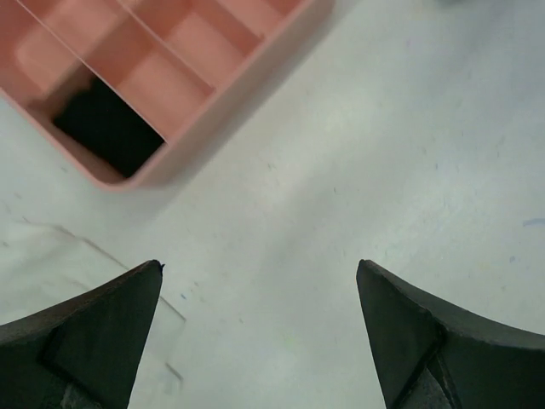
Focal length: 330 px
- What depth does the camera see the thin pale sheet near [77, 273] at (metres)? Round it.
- 0.33 m.
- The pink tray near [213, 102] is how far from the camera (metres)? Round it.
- 0.27 m.
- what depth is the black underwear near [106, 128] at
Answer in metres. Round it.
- 0.33 m.
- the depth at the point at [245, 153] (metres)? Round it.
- 0.34 m.
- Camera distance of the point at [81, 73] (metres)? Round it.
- 0.33 m.
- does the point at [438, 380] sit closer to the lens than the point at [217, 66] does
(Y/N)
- Y.
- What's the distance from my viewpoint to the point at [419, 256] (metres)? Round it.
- 0.34 m.
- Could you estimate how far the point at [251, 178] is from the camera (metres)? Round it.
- 0.34 m.
